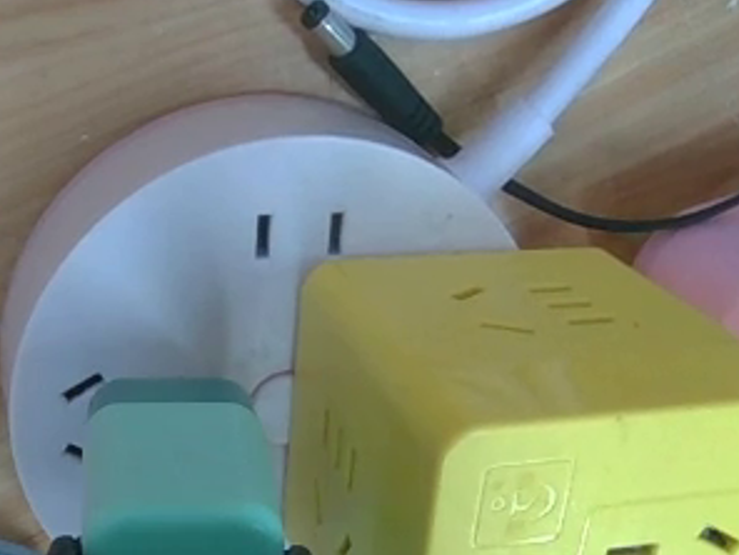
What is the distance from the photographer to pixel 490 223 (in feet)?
0.653

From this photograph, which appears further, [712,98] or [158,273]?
[712,98]

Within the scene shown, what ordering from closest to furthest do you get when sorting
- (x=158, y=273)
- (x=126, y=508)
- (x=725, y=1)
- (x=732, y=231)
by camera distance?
(x=126, y=508) < (x=158, y=273) < (x=732, y=231) < (x=725, y=1)

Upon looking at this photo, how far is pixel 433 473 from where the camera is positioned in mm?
139

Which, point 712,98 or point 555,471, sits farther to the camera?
point 712,98

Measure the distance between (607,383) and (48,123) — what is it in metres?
0.107

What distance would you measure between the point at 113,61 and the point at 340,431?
78 mm

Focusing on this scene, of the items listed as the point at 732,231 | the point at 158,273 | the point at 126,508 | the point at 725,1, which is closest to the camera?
the point at 126,508

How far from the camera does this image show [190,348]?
18.6 centimetres

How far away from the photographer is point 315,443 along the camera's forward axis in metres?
0.177

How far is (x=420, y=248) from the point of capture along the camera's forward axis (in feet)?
0.641

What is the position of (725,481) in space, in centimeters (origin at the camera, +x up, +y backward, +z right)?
(-2.8, -15.5, 4.8)

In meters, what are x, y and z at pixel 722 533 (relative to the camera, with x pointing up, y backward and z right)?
(-0.038, -0.163, 0.051)

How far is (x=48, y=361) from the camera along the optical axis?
17.7 cm

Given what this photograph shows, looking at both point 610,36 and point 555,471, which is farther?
point 610,36

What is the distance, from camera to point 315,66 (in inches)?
8.09

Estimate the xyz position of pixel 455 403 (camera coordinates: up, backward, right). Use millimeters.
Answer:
(-17, -144, 11)

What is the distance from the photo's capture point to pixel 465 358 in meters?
0.155

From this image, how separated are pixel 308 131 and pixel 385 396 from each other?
0.053 metres

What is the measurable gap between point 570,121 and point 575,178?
0.040ft

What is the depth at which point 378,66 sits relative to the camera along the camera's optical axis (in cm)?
20.3

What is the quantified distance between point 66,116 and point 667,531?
0.122 m

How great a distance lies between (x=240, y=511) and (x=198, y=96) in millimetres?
95
